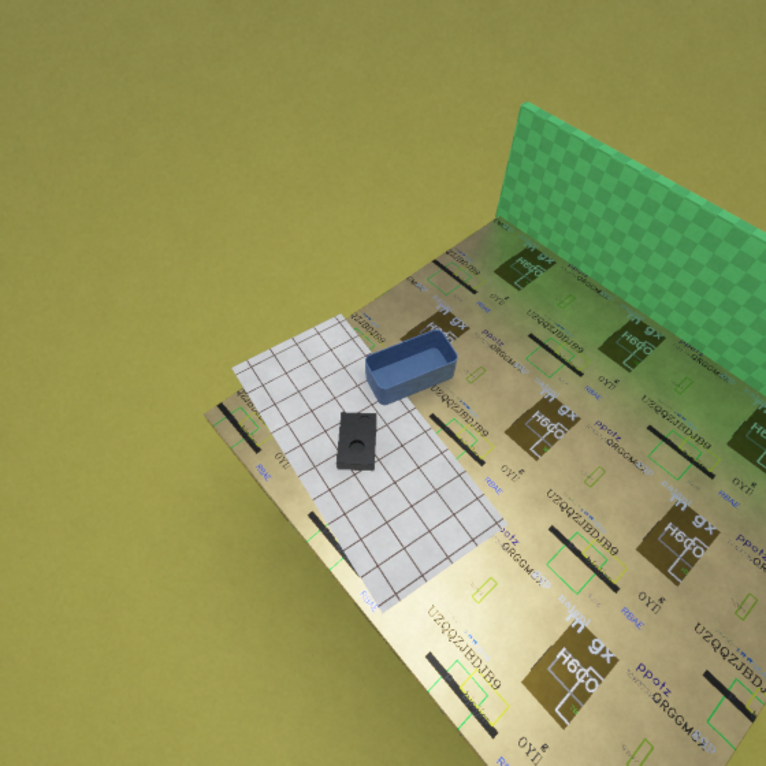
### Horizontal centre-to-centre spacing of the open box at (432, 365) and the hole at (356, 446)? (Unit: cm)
18.7 cm

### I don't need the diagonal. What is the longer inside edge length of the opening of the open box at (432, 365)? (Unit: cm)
15.6 cm

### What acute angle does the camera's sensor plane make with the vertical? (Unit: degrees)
58 degrees

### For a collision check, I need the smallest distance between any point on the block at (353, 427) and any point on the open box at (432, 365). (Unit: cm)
3.3 cm

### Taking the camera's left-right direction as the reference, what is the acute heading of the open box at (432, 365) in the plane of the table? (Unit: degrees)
25 degrees

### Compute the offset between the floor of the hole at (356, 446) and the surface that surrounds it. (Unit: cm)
1.2 cm

